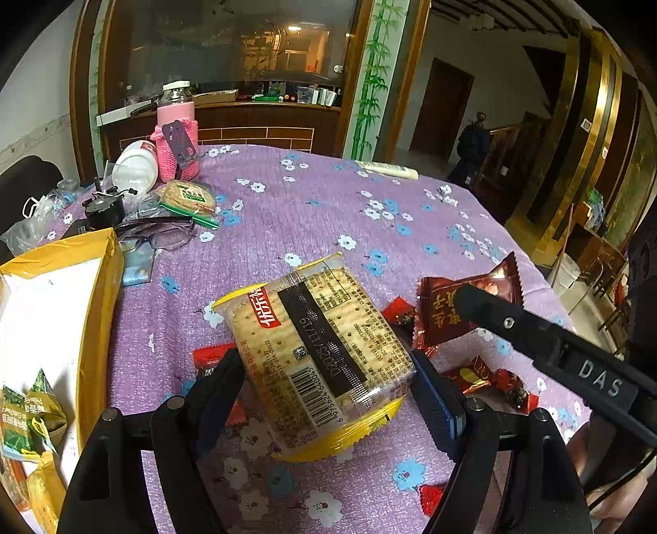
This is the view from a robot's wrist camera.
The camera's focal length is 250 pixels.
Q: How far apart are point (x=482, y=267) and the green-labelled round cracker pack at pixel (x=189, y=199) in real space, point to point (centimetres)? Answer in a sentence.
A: Point (x=482, y=267) and the green-labelled round cracker pack at pixel (x=189, y=199) sit about 41.9 cm from each other.
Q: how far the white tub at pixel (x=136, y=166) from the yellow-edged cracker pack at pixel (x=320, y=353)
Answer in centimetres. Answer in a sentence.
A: The distance of the white tub at pixel (x=136, y=166) from the yellow-edged cracker pack at pixel (x=320, y=353) is about 41.0 cm.
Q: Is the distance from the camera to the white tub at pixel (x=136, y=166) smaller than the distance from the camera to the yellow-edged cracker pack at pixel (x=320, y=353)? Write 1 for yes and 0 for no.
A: 0
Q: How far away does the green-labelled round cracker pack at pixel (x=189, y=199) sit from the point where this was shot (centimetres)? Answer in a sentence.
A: From the viewpoint of this photo, the green-labelled round cracker pack at pixel (x=189, y=199) is 27.5 cm away.
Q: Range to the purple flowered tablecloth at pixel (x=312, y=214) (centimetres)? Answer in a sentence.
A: The distance from the camera to the purple flowered tablecloth at pixel (x=312, y=214) is 34.0 cm.
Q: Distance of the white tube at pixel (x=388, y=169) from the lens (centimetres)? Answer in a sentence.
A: The z-distance from the camera to the white tube at pixel (x=388, y=169) is 51.1 cm.
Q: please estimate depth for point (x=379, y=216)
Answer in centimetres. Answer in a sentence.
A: The camera is separated from point (x=379, y=216) by 36.9 cm.
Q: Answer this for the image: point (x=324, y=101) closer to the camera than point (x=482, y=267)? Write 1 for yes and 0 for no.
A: 0
